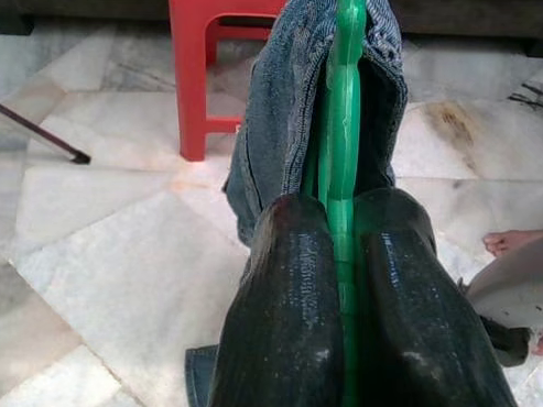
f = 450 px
What depth does the camera see pixel column 464, row 197 at (centimetres)? Roughly is fine. Answer in a sentence.
Answer:
In camera coordinates, pixel column 464, row 197 has a depth of 96 cm.
In three-dimensional space, how far apart are pixel column 395, row 271 and pixel column 464, row 197 (centimetres)? Roughly is fine. Answer in a sentence.
Answer:
Going straight from pixel column 395, row 271 to pixel column 464, row 197 covers 98 cm.
camera to pixel column 395, row 271 distance pls
Measure in centimetres. Roughly is fine. Answer in a sentence.
Answer:
In camera coordinates, pixel column 395, row 271 has a depth of 6 cm.
what depth is pixel column 465, row 111 at
Measure in centimetres. Roughly is fine. Answer in a sentence.
Answer:
Along the camera's viewing axis, pixel column 465, row 111 is 109 cm out.
